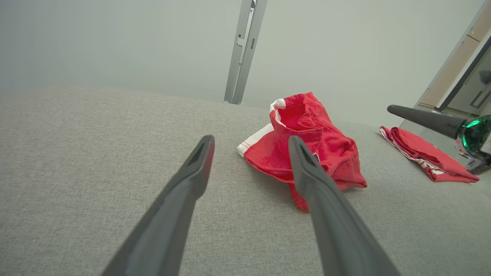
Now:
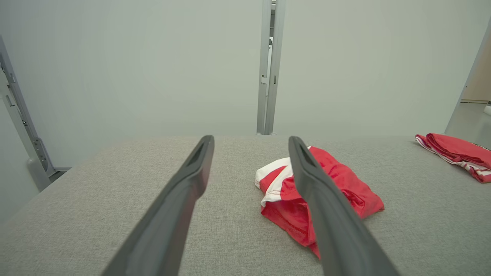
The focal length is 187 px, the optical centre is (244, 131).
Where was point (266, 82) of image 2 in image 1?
[243, 44]
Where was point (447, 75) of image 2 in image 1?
[416, 74]
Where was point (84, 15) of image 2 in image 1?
out of view
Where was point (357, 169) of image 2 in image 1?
hidden
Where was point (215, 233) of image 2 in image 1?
hidden
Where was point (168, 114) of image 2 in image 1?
[120, 62]
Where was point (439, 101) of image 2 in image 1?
[402, 98]
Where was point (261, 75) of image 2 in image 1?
[238, 35]
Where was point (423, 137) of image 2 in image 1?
[387, 130]
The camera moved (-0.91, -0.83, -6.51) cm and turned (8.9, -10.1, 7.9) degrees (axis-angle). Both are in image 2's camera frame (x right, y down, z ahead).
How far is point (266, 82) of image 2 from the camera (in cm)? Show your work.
Same point in image 1: (243, 44)
Lens distortion: small
With the camera's turn undone = (243, 44) rotated by (-8.9, 10.1, -7.9) degrees = (266, 75)
Disparity in y = 75 - 82 = -7 px, too small to triangulate
Depth ≈ 79.2 cm
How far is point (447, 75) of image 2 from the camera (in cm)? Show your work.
Same point in image 1: (416, 74)
Lens distortion: too large to triangulate
Depth ≈ 82.3 cm
